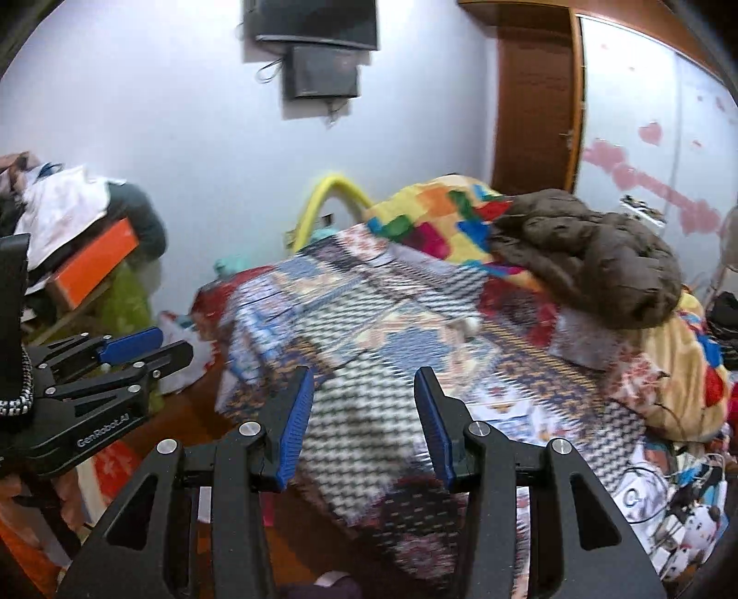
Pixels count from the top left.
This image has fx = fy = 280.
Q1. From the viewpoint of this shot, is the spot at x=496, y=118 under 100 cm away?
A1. no

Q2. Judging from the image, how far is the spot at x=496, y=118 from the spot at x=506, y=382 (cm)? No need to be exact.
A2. roughly 287 cm

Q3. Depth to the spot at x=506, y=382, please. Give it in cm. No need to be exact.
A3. roughly 43 cm

